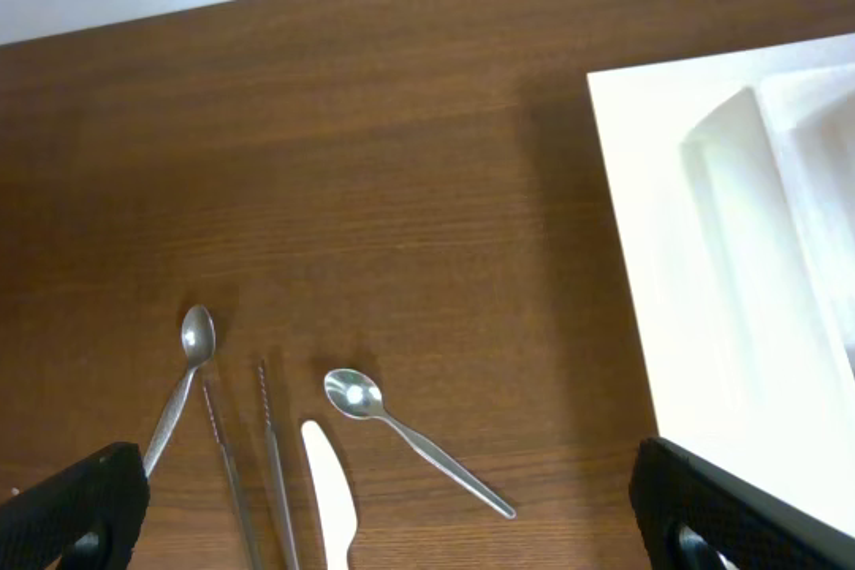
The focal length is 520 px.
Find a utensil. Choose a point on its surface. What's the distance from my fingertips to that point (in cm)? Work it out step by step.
Where the fingertips would meet: pixel (389, 469), depth ≈ 9.5 cm
Utensil: pixel (350, 388), depth ≈ 33.1 cm
Ahead = object depth − fingertip depth = 33.1 − 9.5 = 23.6 cm
Right of the fingertips ≈ -2.7 cm
Down from the fingertips ≈ 3.2 cm
Total distance = √(ahead² + right² + down²) = √(23.6² + (-2.7)² + 3.2²) = 24.0 cm
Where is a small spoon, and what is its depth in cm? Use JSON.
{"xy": [195, 330], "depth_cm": 35.3}
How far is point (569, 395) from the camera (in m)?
0.317
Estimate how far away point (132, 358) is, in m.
0.372
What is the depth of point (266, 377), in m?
0.351
